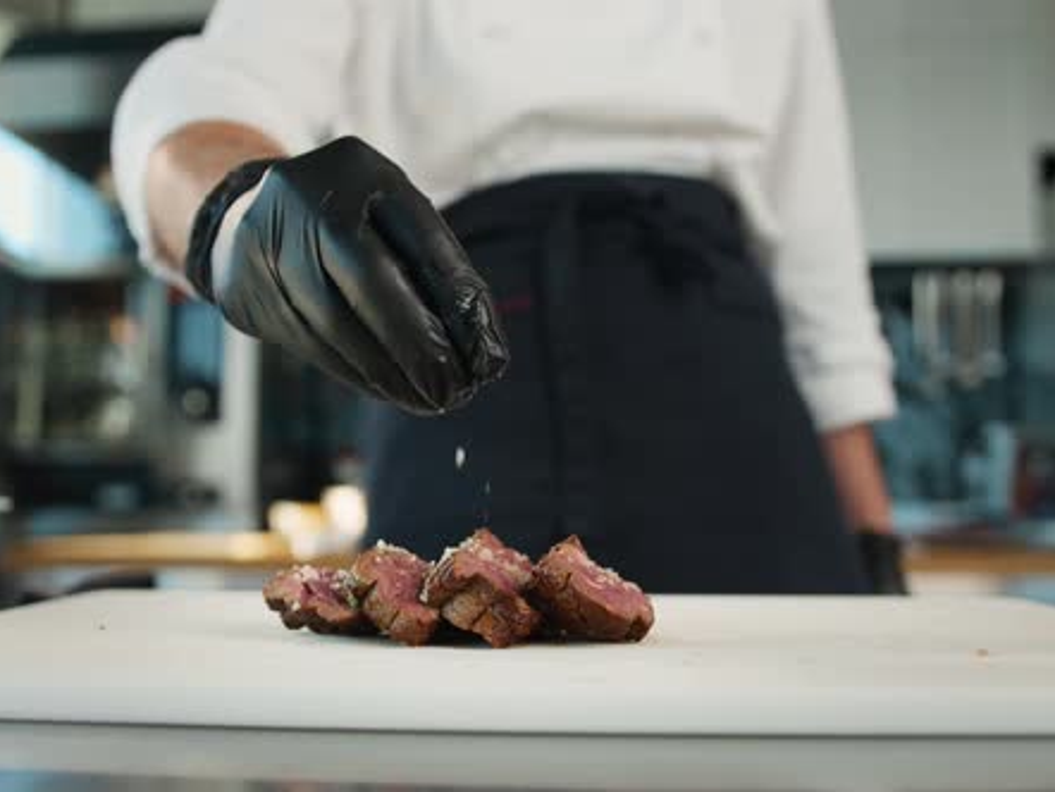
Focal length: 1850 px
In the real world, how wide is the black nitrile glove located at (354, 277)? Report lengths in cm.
10.1
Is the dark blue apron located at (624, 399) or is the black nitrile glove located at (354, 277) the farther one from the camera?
dark blue apron
